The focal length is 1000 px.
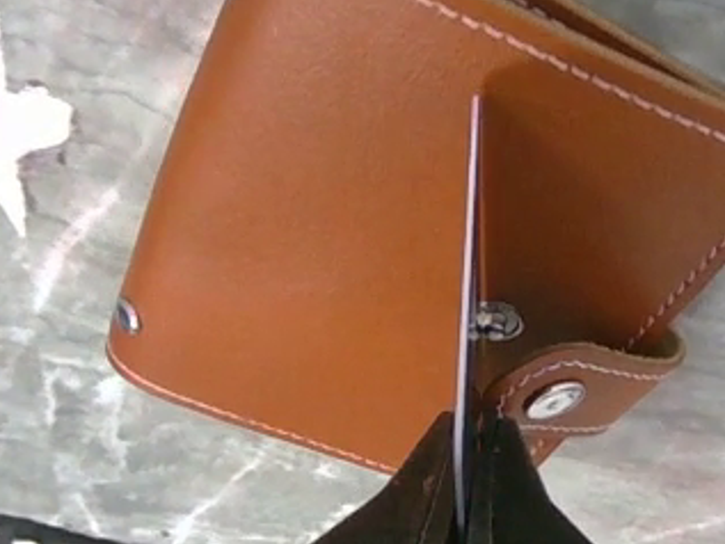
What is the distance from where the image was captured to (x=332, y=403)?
0.180m

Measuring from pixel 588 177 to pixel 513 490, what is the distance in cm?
4.9

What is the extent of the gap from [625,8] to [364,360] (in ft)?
0.240

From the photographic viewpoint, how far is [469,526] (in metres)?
0.096

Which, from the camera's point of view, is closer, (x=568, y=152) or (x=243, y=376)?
(x=568, y=152)

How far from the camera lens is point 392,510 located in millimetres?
101

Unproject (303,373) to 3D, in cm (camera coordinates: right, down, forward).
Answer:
(-1.0, 1.8, 17.6)

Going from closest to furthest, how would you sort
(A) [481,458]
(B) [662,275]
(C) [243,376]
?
(A) [481,458], (B) [662,275], (C) [243,376]

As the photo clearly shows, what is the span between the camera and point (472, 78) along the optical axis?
128 mm

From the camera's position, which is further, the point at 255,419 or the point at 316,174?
the point at 255,419

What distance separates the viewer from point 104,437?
0.751 ft

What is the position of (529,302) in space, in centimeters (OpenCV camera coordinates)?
(2.6, 0.5, 15.2)

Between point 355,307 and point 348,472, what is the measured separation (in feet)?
0.221

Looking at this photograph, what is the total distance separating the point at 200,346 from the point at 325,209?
0.132 ft

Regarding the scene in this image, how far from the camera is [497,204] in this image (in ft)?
0.463

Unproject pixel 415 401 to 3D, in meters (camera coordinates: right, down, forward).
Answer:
(0.010, 0.023, 0.176)

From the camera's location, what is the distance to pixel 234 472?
0.746ft

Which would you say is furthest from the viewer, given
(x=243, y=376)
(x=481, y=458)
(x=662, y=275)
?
(x=243, y=376)

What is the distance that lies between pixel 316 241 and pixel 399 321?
2.0cm

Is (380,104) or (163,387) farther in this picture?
(163,387)

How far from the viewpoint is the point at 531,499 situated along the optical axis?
10.2 centimetres

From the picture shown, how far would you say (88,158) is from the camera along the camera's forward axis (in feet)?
0.566
